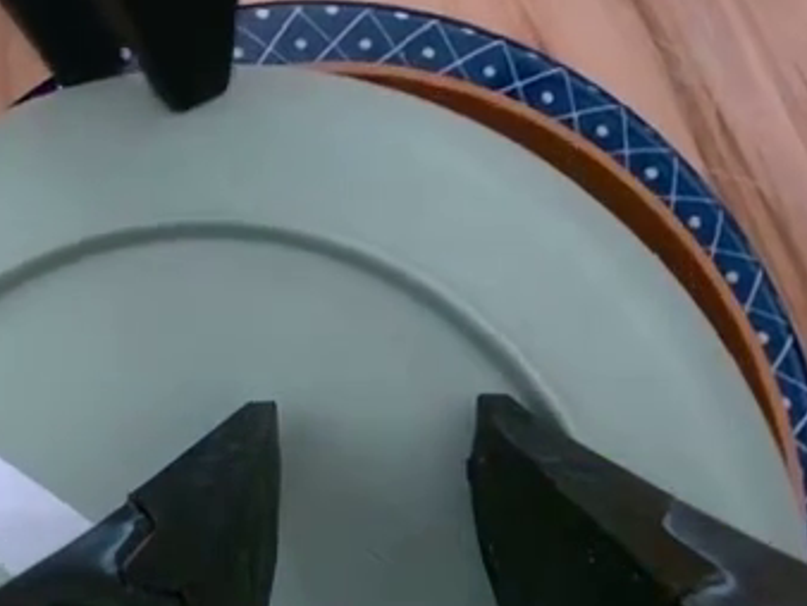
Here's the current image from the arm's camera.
Can you see if the pale green bowl at (242, 282) is left of the fingertips?
(A) Yes
(B) No
A
remaining end effector advance to the pale green bowl at (242, 282)?
0.7 centimetres
